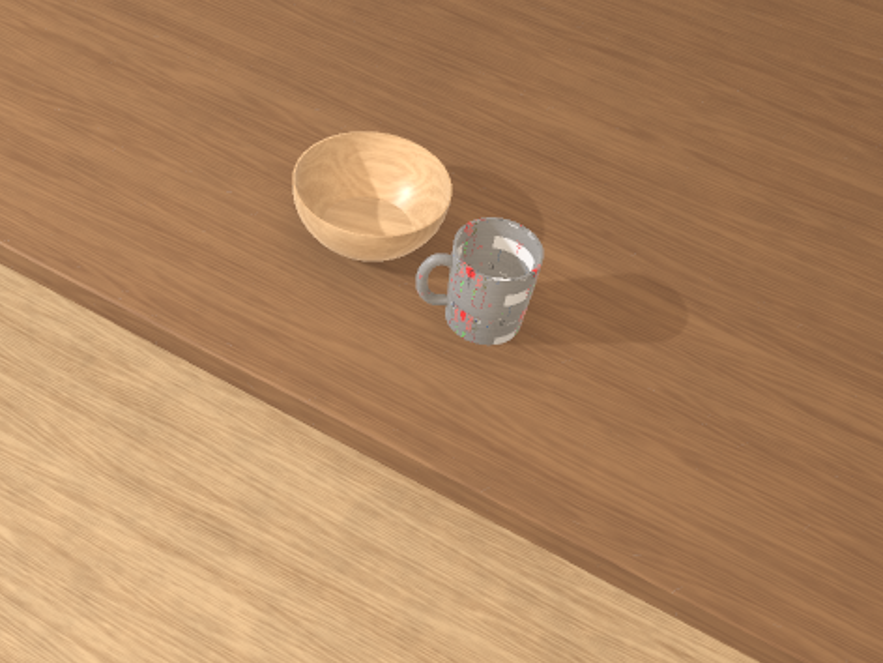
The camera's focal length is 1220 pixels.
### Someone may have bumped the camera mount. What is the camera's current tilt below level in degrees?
47°.

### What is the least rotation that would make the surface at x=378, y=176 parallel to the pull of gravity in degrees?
38°.

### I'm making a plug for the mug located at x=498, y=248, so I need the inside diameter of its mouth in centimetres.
7.1 cm.

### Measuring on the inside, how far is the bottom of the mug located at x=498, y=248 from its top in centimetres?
7.8 cm.

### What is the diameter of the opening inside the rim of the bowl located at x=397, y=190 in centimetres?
14.1 cm.

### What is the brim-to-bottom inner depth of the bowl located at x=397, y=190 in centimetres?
5.6 cm.

